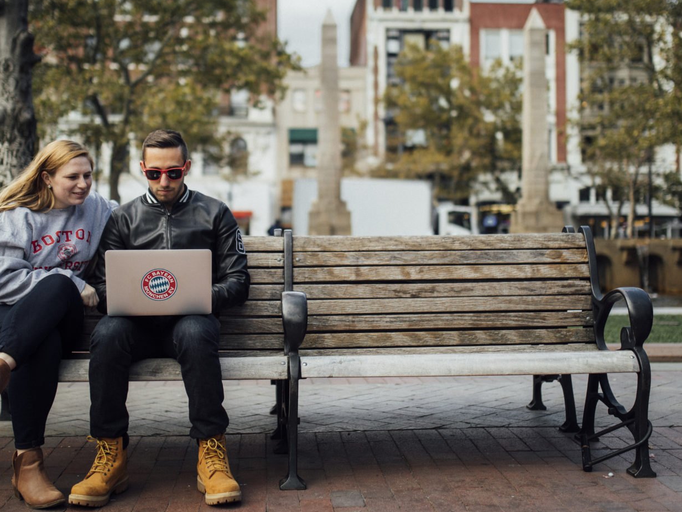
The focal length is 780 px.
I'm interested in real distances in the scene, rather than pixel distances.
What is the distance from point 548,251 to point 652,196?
3774 centimetres

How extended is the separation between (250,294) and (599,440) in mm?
2161

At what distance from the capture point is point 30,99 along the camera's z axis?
26.4 ft

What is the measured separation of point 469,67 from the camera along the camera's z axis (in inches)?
1462

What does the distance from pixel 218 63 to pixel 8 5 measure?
14924 mm

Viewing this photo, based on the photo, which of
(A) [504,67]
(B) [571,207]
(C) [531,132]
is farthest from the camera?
(B) [571,207]

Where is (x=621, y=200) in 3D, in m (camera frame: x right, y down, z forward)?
(13.96, -2.75, 38.62)

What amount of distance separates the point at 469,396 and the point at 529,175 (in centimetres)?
1750

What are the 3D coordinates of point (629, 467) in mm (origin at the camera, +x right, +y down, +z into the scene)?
(1409, 1034, 3796)

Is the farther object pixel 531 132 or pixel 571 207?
pixel 571 207

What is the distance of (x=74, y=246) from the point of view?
3.81m

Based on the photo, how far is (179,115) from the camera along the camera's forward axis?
2161 centimetres

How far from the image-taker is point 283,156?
5137 centimetres

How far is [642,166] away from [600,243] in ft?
85.7

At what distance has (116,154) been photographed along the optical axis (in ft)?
76.2

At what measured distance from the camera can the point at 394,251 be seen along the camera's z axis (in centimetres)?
414

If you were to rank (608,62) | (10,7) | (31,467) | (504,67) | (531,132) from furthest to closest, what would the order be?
1. (504,67)
2. (608,62)
3. (531,132)
4. (10,7)
5. (31,467)

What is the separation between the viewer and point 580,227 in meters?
4.00

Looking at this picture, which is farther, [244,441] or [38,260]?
[244,441]

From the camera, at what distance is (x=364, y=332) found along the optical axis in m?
4.01

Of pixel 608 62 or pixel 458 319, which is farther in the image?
pixel 608 62

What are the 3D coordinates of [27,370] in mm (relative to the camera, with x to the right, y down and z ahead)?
(-1359, 497, 3376)

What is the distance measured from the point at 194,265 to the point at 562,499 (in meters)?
1.91
